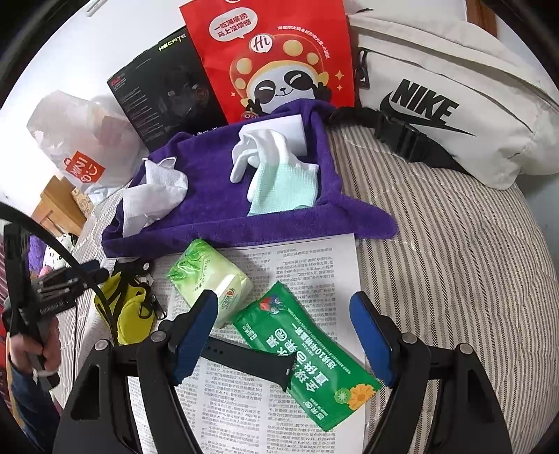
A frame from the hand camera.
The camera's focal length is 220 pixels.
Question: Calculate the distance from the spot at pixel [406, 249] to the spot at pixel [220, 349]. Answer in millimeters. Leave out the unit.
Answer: 186

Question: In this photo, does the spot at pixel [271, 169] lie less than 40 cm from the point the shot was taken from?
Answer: yep

